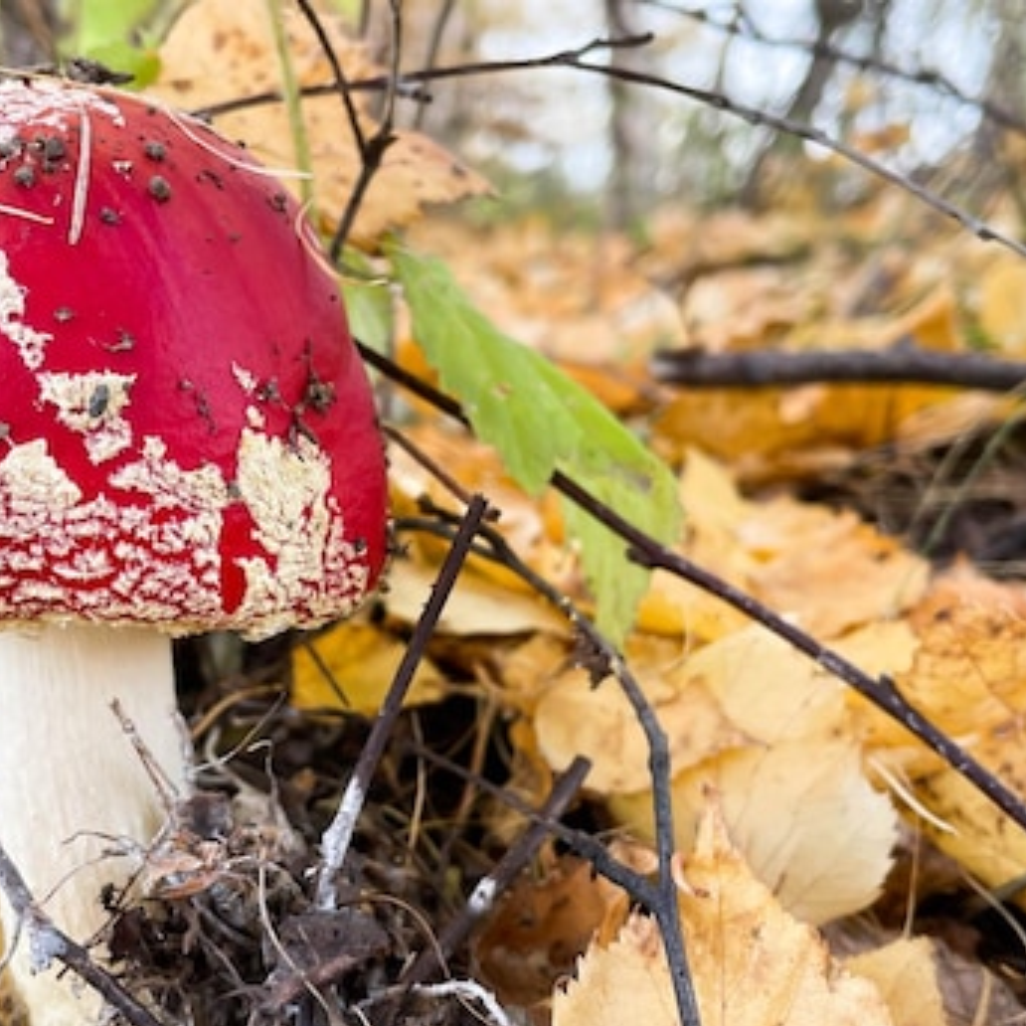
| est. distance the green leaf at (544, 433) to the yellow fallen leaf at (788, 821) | 66 mm |
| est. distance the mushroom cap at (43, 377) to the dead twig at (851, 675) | 120 mm |
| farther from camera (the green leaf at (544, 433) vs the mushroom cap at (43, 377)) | The green leaf |
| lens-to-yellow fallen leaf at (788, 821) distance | 291 mm |
